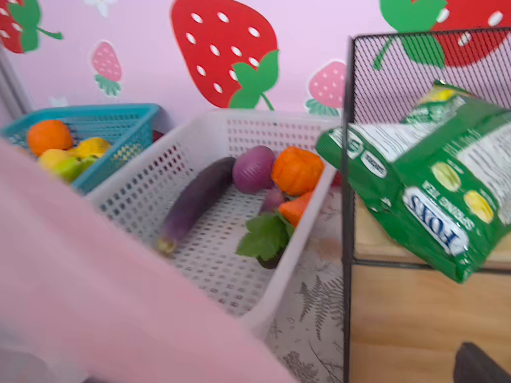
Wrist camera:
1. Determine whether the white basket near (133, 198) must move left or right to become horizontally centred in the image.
right
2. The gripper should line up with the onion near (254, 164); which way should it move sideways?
left
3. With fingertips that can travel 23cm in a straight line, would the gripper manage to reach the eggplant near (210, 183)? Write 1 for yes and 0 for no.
0
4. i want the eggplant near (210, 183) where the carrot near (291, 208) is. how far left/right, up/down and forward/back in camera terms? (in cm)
12.2cm to the right, 2.4cm down, 10.7cm back
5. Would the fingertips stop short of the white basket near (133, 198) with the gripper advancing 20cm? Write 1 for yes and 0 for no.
1
